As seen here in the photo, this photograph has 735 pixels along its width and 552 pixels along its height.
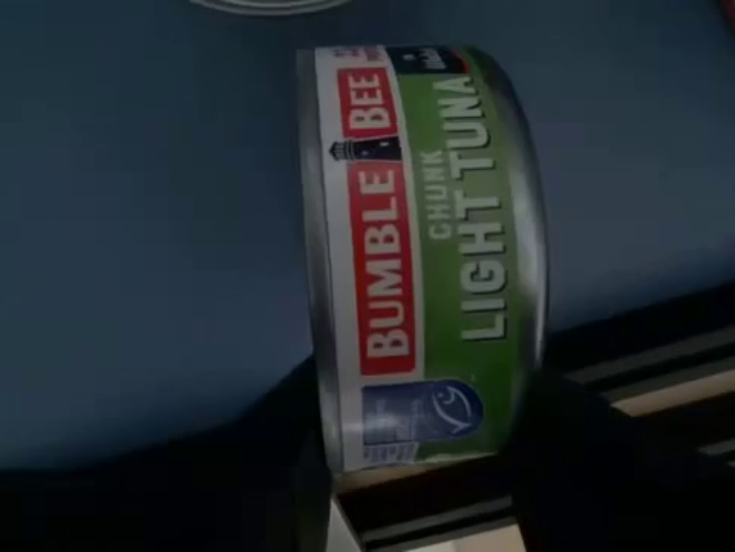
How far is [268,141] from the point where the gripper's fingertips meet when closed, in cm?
7.0

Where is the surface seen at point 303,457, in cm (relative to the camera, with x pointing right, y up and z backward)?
(-0.9, -2.5, -6.8)

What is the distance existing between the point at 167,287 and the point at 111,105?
5.3 centimetres

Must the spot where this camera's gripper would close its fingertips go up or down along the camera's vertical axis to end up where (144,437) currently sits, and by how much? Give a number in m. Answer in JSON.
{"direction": "down", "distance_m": 0.039}

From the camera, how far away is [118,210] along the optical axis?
138 millimetres

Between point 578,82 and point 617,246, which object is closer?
point 578,82

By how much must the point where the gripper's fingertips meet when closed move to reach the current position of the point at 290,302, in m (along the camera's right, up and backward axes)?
(-0.035, 0.011, -0.046)

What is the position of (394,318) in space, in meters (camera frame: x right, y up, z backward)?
(0.004, -0.006, -0.071)

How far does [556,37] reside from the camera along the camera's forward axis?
0.125m

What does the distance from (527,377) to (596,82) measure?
94 mm

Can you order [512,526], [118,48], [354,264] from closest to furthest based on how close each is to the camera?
[354,264]
[118,48]
[512,526]

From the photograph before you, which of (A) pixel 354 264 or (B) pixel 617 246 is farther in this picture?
(B) pixel 617 246

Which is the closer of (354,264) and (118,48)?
(354,264)

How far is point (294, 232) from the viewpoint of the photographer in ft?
0.474

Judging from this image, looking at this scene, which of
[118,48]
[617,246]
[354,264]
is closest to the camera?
[354,264]

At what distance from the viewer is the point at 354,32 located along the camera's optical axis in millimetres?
121

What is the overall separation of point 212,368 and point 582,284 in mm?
124

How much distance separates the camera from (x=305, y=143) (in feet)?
0.242

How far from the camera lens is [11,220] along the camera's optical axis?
137mm

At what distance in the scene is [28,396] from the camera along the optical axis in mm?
166

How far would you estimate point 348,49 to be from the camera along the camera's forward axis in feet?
0.276

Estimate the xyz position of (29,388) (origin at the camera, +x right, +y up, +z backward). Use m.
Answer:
(-0.113, -0.038, -0.165)

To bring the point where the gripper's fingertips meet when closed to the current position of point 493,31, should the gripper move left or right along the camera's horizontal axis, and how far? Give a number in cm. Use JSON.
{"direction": "right", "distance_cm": 2.0}

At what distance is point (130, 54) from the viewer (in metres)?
0.120

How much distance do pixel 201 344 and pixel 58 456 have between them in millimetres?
75

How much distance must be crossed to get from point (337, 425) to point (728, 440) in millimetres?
159

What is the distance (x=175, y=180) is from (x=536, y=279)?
0.103 meters
